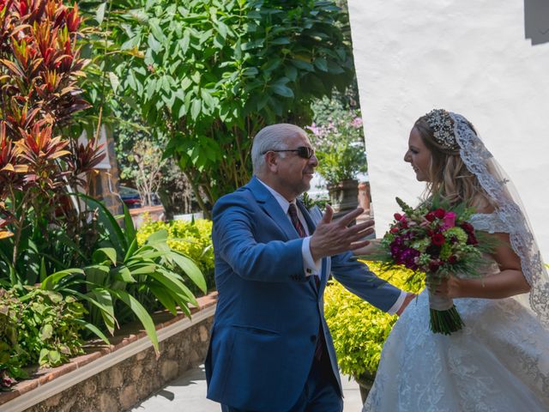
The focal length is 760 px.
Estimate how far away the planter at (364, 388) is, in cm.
480.1
